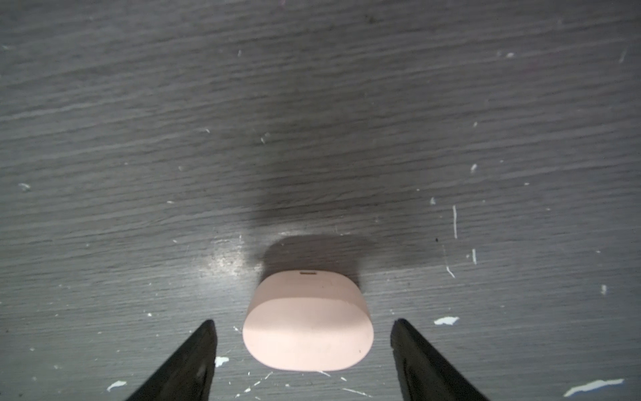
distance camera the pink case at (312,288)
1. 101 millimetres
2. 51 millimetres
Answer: 1.
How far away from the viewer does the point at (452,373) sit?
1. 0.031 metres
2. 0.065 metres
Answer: 2.
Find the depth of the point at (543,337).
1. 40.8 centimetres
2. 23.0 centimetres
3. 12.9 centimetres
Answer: 3.
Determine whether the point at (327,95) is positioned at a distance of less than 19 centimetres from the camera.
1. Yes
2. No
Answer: 1.
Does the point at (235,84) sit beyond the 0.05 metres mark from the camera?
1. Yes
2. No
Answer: 1.
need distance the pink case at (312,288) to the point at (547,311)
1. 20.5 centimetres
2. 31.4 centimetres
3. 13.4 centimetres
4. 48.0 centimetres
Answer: 3.
